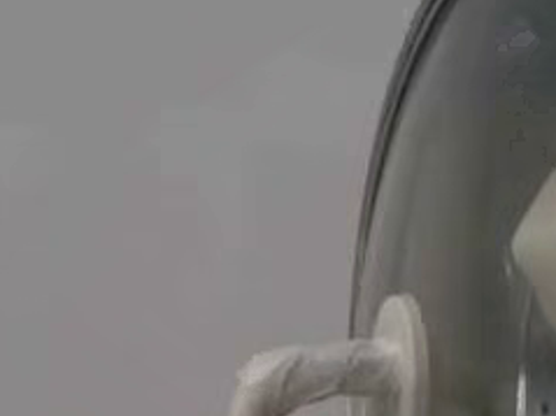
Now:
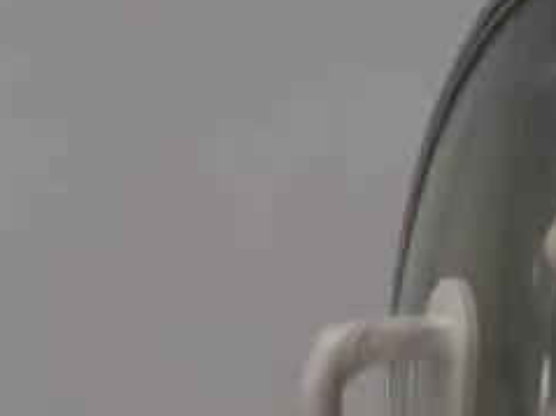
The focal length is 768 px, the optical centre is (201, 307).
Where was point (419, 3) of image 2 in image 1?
out of view
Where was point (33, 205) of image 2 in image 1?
out of view
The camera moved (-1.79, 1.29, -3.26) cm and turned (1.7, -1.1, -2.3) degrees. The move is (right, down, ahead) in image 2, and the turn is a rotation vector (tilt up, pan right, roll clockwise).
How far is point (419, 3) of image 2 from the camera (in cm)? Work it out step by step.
Same point in image 1: out of view, so can't triangulate
Depth ≈ 57.5 cm
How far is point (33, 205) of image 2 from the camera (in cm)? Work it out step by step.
Same point in image 1: out of view, so can't triangulate
Depth ≈ 55.3 cm
